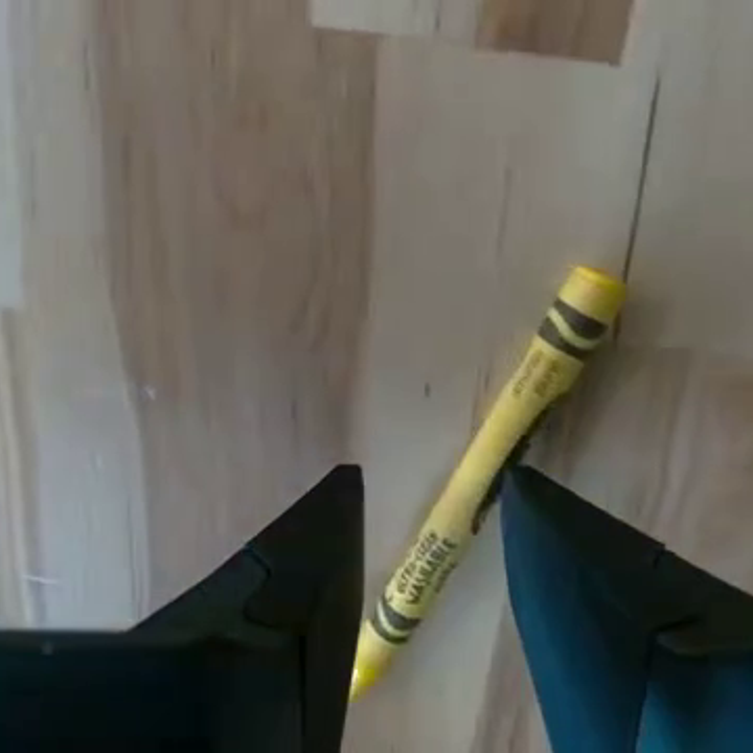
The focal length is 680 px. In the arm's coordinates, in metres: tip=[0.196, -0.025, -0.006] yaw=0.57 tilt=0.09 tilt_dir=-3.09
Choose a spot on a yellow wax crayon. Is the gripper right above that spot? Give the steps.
Yellow wax crayon: pixel (484, 465)
Going straight down, the gripper lands at: (441, 481)
Gap right in the image: about 0.006 m
Gap up in the image: about 0.004 m
Image right, in the arm's axes = (cos(yaw), sin(yaw)) = (cos(0.57), sin(0.57)) = (0.842, 0.540)
Image up, in the arm's axes = (-sin(yaw), cos(yaw)) = (-0.540, 0.842)
Move = gap right * image right + gap up * image up = 0.006 * (0.842, 0.540) + 0.004 * (-0.540, 0.842) = (0.003, 0.007) m
Target = tip + move = (0.196, -0.025) + (0.003, 0.007) = (0.199, -0.018) m
Length of the move = sqrt(0.003^2 + 0.007^2) = 0.008 m
Lined up (within 0.02 m)? 0.008 < 0.02, so yes
